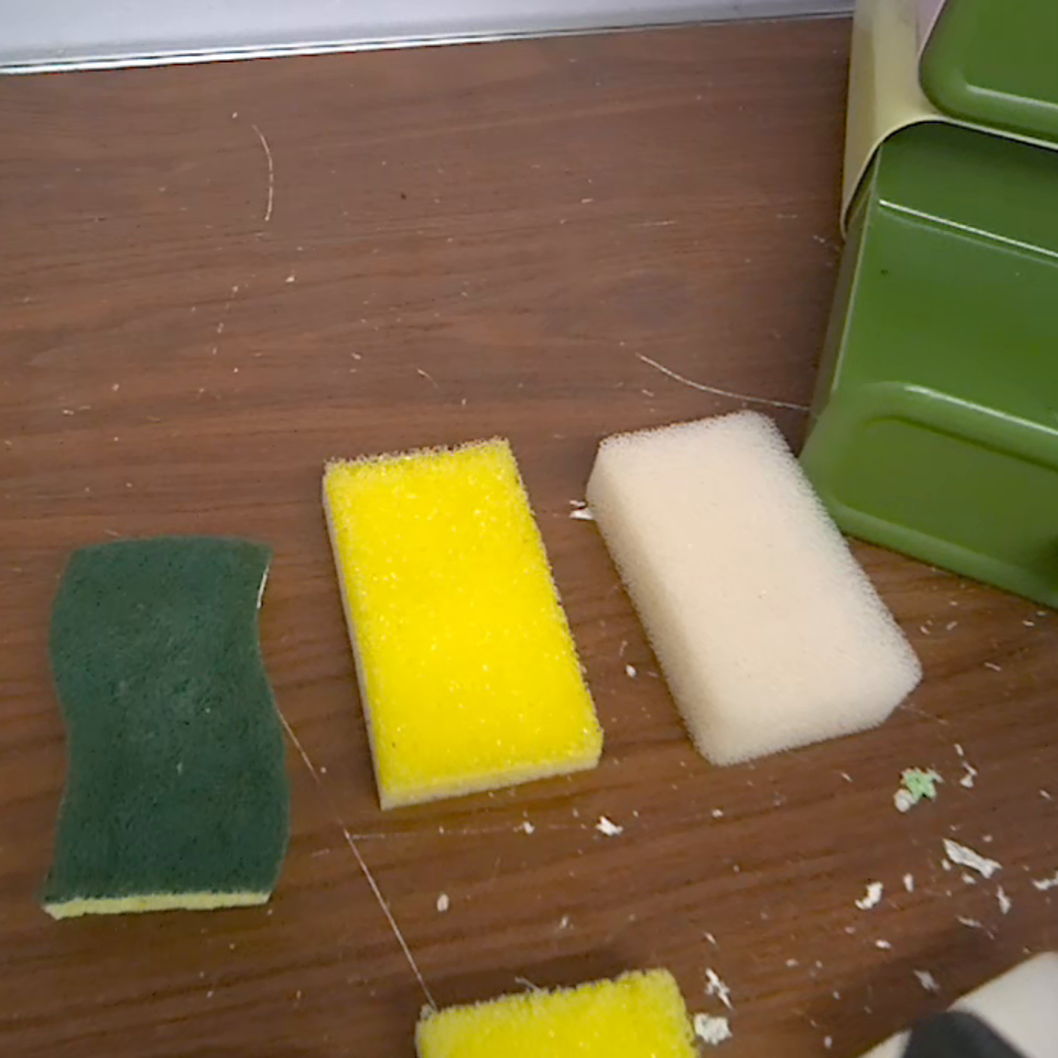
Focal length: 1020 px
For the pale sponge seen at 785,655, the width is 8cm.
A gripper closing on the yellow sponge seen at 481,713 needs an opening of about 7cm.
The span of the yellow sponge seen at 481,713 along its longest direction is 11cm.
